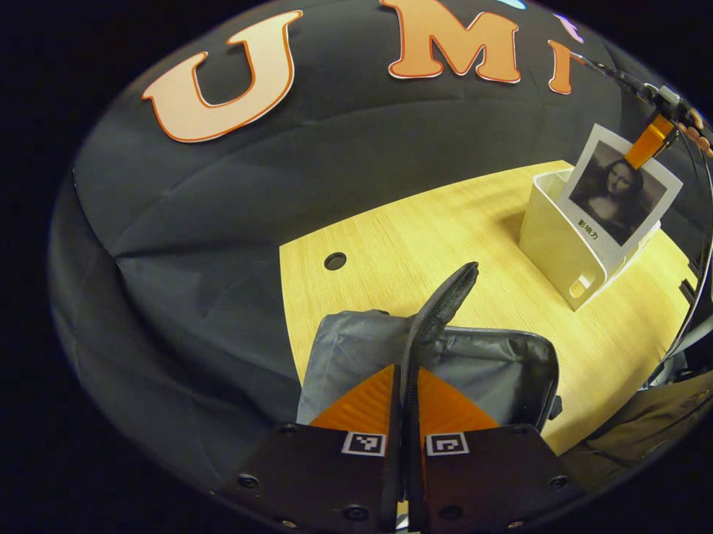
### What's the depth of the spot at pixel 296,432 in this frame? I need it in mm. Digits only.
65

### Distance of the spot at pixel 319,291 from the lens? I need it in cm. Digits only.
55.7

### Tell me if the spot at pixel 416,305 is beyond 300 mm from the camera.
yes

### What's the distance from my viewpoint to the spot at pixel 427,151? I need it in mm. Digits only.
551

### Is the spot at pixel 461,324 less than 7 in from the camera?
no

